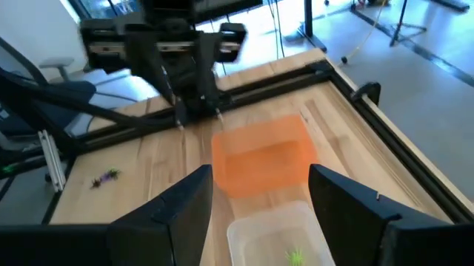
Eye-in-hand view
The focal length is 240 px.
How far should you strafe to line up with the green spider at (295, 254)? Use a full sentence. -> The arm's lateral step to align the jaws with the green spider at (295, 254) is 7.1 cm to the right.
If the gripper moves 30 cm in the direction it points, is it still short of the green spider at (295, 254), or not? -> no
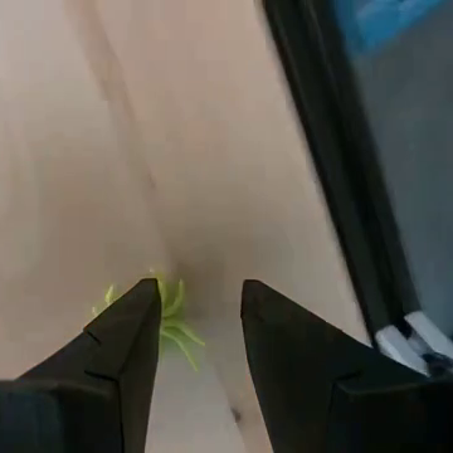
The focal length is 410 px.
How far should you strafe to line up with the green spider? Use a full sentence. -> The arm's lateral step to align the jaws with the green spider is 0.8 cm to the left.
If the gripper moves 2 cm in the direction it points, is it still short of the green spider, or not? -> no
